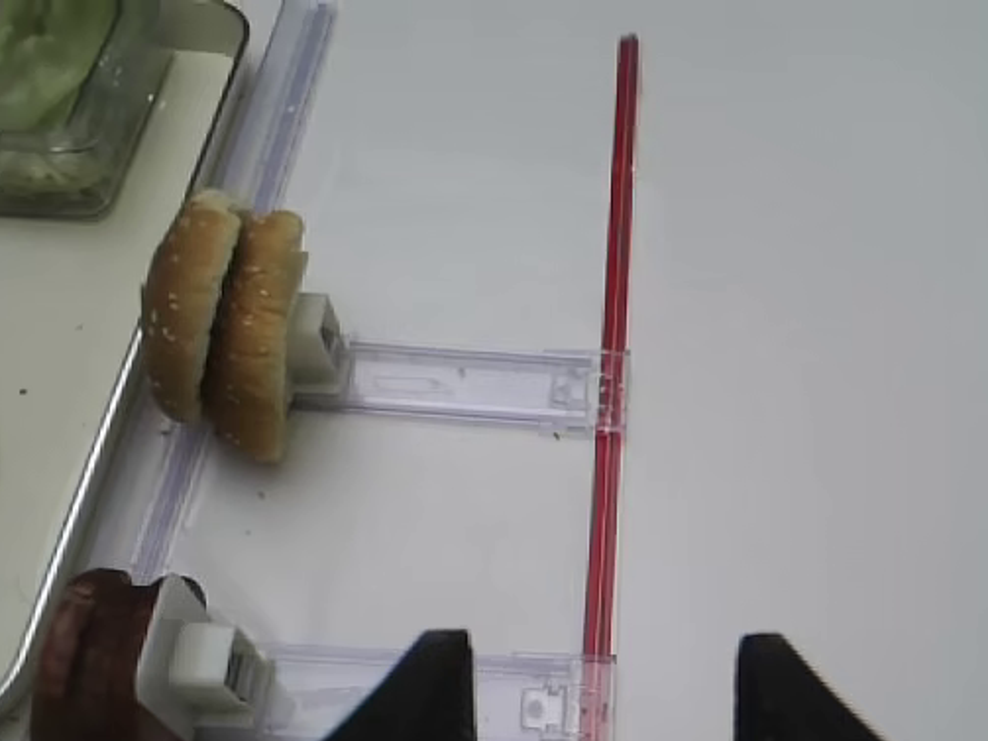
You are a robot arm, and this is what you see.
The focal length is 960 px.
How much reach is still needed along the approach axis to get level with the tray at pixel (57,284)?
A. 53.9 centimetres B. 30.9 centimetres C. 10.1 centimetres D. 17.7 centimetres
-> B
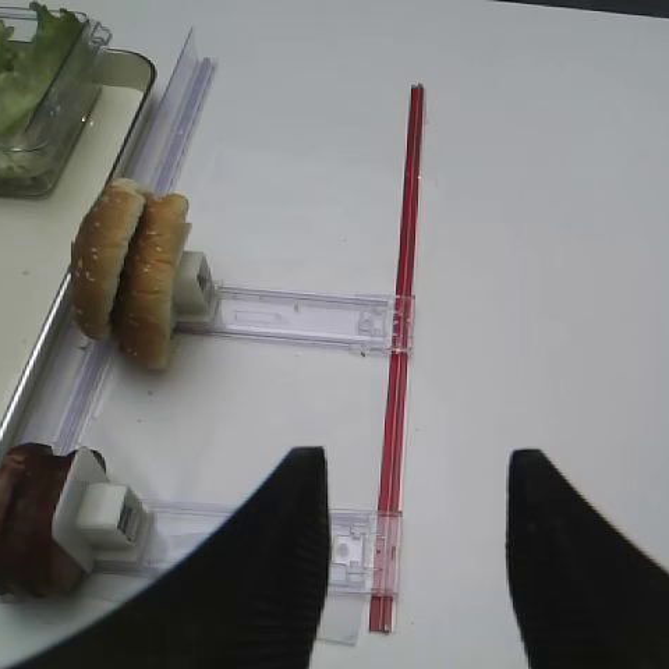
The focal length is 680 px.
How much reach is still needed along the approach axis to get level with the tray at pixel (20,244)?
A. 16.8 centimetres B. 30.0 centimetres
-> B
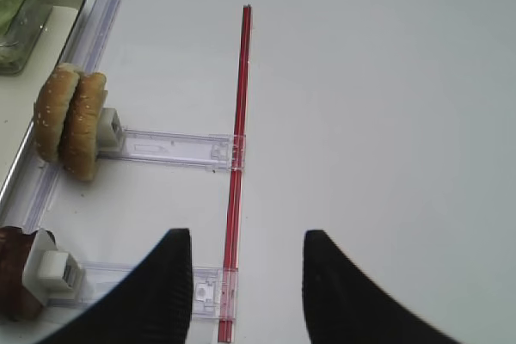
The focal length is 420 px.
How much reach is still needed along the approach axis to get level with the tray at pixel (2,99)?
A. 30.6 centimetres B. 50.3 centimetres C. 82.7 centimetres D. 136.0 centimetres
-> A
